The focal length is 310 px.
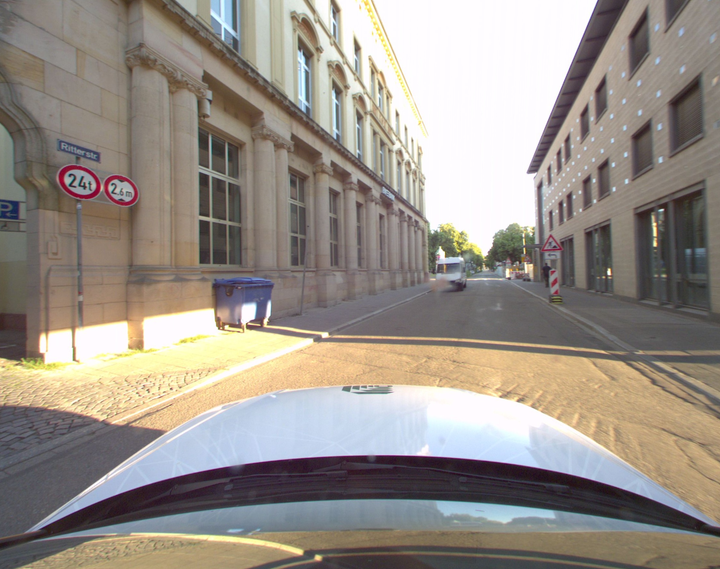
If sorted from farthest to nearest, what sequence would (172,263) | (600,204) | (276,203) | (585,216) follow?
(585,216) > (600,204) > (276,203) > (172,263)

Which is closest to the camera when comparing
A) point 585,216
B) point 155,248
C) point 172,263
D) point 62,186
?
point 62,186

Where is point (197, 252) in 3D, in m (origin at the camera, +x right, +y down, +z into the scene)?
(-3.80, -0.75, 7.21)

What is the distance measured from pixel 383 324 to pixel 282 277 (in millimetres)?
3587

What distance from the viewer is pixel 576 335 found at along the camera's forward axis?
7.16m

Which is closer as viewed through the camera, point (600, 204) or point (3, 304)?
point (3, 304)

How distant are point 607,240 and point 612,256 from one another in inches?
65.8

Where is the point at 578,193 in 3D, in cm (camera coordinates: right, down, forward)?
(1257, -518, 1744)

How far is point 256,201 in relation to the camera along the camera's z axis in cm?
958

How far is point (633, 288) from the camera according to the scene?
11.3 meters

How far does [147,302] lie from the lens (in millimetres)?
6081

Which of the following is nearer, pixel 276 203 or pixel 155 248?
pixel 155 248

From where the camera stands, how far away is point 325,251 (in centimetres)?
1313

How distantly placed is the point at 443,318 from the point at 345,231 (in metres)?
7.93

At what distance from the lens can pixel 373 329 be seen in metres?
8.54

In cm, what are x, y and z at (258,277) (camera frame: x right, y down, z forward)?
(-270, -18, 820)

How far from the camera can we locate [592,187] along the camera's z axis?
49.2ft

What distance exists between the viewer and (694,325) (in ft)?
23.0

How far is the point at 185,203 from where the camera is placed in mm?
6917

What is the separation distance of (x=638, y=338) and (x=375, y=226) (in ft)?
46.1

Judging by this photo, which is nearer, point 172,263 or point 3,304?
point 172,263

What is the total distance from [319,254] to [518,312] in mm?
7893

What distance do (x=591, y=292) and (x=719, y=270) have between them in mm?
9881
